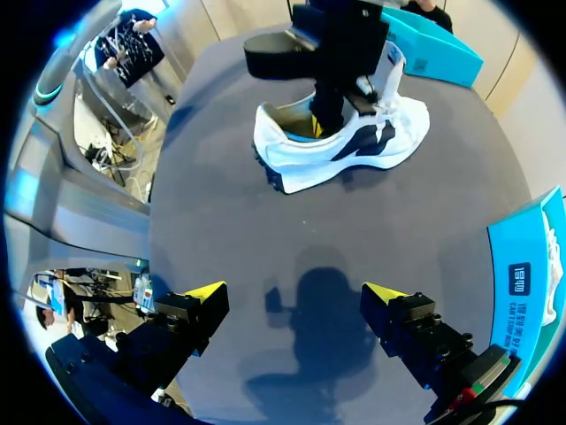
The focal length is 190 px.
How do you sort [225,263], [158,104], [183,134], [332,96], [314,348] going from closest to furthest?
1. [332,96]
2. [314,348]
3. [225,263]
4. [183,134]
5. [158,104]

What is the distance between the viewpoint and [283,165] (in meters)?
0.223

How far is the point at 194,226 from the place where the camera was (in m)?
0.278

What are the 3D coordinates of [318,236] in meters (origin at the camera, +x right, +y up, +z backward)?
(0.032, -0.025, -0.246)

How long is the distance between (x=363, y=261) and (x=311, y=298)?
0.274 feet

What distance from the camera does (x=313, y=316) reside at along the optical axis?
221 mm

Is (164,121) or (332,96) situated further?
(164,121)

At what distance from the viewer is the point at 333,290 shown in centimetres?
22.6

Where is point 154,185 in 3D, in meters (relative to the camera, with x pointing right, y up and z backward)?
(-0.310, 0.071, -0.320)

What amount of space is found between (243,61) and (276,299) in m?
0.621

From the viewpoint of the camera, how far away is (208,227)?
273 millimetres

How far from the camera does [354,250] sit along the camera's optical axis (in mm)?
235

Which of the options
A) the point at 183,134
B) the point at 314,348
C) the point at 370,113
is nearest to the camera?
the point at 370,113

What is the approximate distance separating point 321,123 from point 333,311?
0.239 m

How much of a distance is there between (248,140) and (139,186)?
5.971 feet

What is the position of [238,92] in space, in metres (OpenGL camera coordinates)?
(-0.133, 0.294, -0.351)

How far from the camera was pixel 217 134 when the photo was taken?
32.2 cm

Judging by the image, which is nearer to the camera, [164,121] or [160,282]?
[160,282]

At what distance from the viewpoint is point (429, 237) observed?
8.71 inches

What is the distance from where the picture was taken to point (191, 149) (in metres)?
0.324

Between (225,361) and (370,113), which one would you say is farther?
(225,361)

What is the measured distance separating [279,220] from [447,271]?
0.888 ft

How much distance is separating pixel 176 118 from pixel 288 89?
1.003ft
